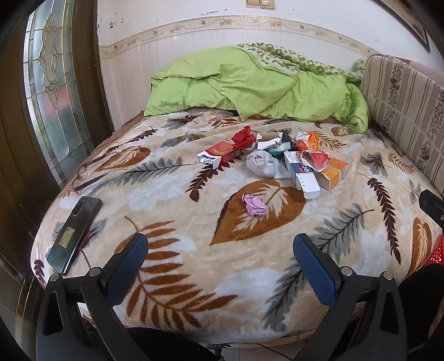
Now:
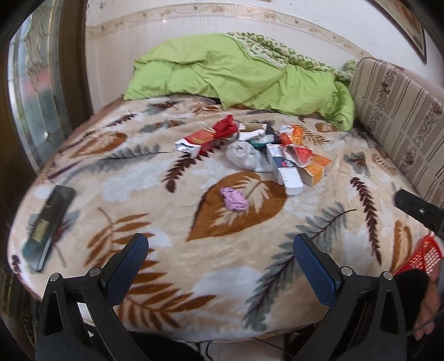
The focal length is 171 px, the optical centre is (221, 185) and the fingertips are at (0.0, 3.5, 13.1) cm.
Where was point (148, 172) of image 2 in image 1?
[172, 183]
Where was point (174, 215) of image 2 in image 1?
[198, 222]
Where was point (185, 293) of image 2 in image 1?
[207, 293]
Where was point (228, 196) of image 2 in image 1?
[249, 202]
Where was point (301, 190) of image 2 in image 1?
[318, 194]
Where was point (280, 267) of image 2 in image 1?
[299, 268]
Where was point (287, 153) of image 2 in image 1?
[303, 159]
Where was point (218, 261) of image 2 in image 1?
[239, 263]
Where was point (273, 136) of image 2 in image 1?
[289, 144]
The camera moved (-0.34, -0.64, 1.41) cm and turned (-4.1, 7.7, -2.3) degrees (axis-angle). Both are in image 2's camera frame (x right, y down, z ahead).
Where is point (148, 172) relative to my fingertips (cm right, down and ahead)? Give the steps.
In image 1: (172, 183)
Lens distortion: small
With the camera's turn undone = (172, 183) rotated by (4.1, -7.7, 2.3) degrees = (146, 168)
Disparity in y = 168 − 172 = -4 px, too small to triangulate
Depth ≈ 27.5 cm
Right of the camera ≈ -12.6 cm
Down from the camera ≈ -2.1 cm
Offset = (right, down, depth) − fingertips = (-12.6, -2.1, 27.5) − (0.0, 3.5, 13.1) = (-12.6, -5.6, 14.4) cm
If I closed now, would that point be between the fingertips? no
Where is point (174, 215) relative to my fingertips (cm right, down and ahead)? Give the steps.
In image 1: (198, 222)
Lens distortion: small
With the camera's turn undone = (198, 222) rotated by (4.1, -7.7, 2.3) degrees = (173, 209)
Disparity in y = 209 − 215 = -6 px, too small to triangulate
Depth ≈ 21.5 cm
Right of the camera ≈ -6.0 cm
Down from the camera ≈ 4.0 cm
Offset = (right, down, depth) − fingertips = (-6.0, 4.0, 21.5) − (0.0, 3.5, 13.1) = (-6.0, 0.5, 8.4) cm
If I closed now, would that point be between the fingertips? no
